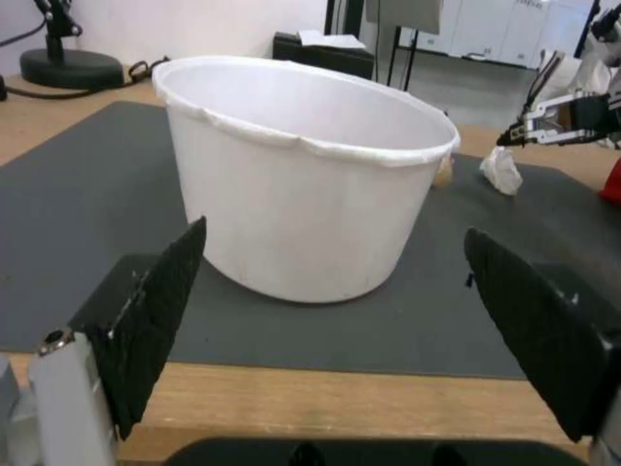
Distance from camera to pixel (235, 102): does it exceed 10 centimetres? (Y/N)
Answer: Y.
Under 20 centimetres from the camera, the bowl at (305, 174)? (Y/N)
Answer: Y.
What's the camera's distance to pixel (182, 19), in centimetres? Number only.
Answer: 71.1
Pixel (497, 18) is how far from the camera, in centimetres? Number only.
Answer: 264.6
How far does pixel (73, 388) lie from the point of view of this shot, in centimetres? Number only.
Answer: 6.1
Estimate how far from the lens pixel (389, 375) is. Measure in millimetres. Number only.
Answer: 188
